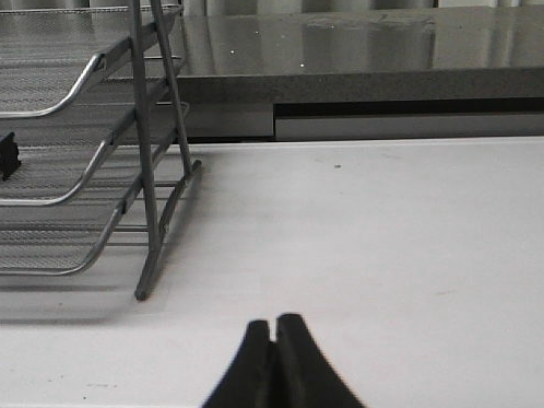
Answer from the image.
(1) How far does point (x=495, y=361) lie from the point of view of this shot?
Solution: Close to 14.3 in.
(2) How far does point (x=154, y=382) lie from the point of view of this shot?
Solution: Close to 14.1 in.
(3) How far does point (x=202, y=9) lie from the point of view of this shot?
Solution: Close to 49.8 in.
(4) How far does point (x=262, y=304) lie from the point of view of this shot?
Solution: Close to 16.8 in.
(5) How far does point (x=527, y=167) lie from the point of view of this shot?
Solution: Close to 25.2 in.
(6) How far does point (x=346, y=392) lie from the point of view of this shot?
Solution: Close to 3.2 in.
